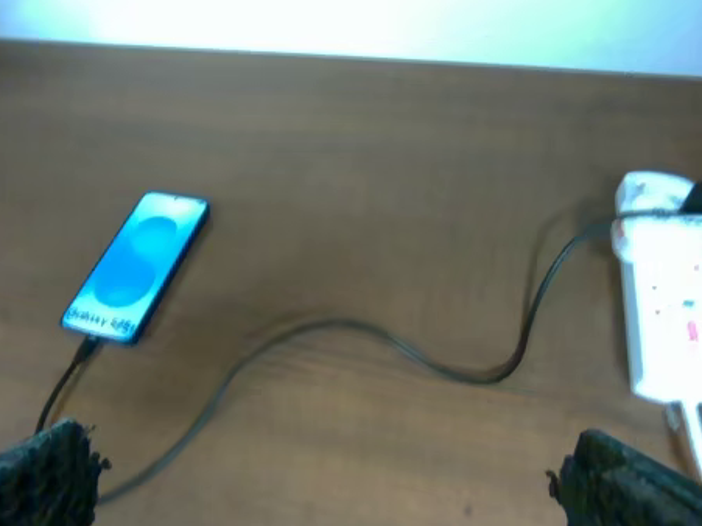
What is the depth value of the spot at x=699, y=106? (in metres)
0.551

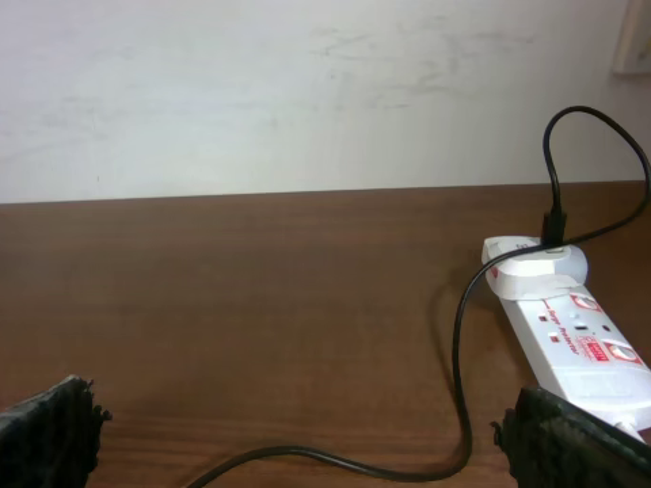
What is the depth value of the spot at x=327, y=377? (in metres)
0.324

